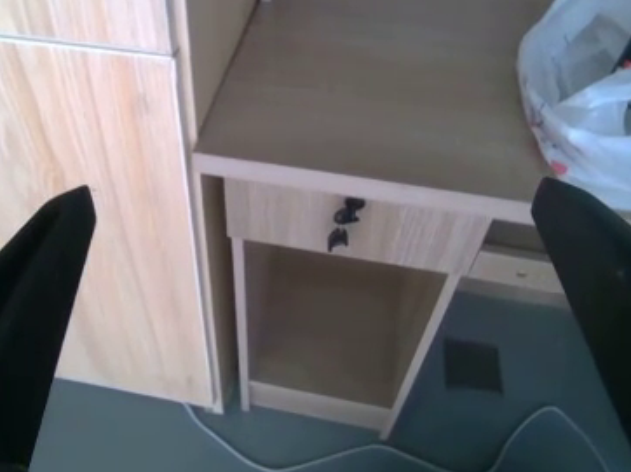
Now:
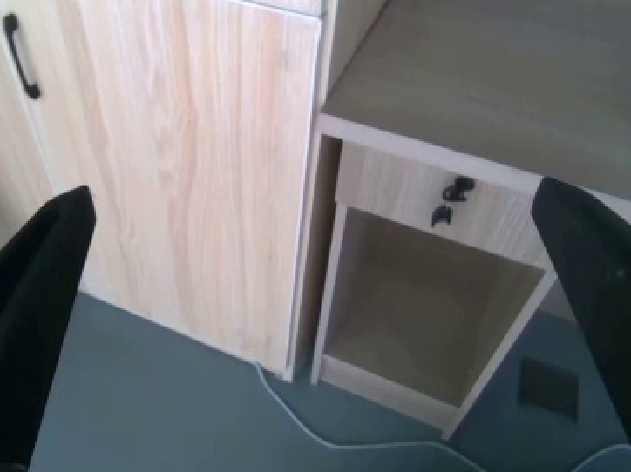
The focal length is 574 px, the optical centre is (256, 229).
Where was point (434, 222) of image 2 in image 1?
[332, 245]
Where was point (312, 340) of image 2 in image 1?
[235, 371]
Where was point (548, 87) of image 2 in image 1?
[421, 90]
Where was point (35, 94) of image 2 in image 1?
out of view
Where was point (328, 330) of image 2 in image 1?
[249, 358]
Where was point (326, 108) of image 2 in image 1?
[199, 147]
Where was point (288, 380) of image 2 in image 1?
[219, 412]
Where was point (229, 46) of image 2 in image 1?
[81, 95]
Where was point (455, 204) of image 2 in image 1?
[349, 225]
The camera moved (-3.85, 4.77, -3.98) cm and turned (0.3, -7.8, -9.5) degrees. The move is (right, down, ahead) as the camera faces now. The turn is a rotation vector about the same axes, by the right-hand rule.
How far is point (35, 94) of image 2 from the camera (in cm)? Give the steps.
Same point in image 1: out of view, so can't triangulate
Depth by eye ≈ 73.4 cm
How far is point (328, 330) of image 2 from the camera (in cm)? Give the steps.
Same point in image 1: (249, 358)
Lens distortion: small
Corrected for the turn = (249, 358) rotated by (-0.3, 7.8, 9.5) degrees = (305, 365)
Disparity in y = 365 − 330 = 35 px
Pixels from centre = 365 − 229 = 136 px
Depth = (focal length × move down − pixels from centre × move ahead) / disparity = (574 × 4.77 − 136 × (-3.98)) / 35 = (2737.98 − (-541.28)) / 35 = 3279.26 / 35 = 93.7 cm
